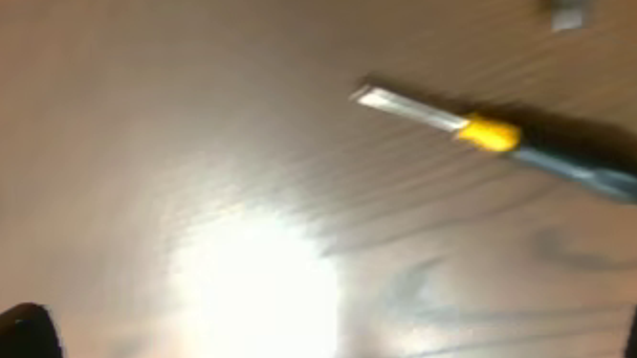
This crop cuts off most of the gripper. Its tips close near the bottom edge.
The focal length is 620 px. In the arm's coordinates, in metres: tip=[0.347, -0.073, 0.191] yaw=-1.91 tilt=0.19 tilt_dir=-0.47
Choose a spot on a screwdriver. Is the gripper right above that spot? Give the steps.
Screwdriver: pixel (624, 182)
Spot straight below the gripper: (322, 97)
Offset right in the picture ≈ 0.137 m
Offset up in the picture ≈ -0.034 m
Picture right, in the arm's axes = (cos(yaw), sin(yaw)) = (cos(-1.91), sin(-1.91)) = (-0.333, -0.943)
Picture up, in the arm's axes = (-sin(yaw), cos(yaw)) = (0.943, -0.333)
Move = offset right × picture right + offset up × picture up = 0.137 × (-0.333, -0.943) + (-0.034) × (0.943, -0.333) = (-0.078, -0.118) m
Goal = tip + move = (0.347, -0.073) + (-0.078, -0.118) = (0.269, -0.191) m
Distance to move = √((-0.078)² + (-0.118)²) = 0.141 m
Lined up (within 0.02 m)? 0.141 ≥ 0.02, so no
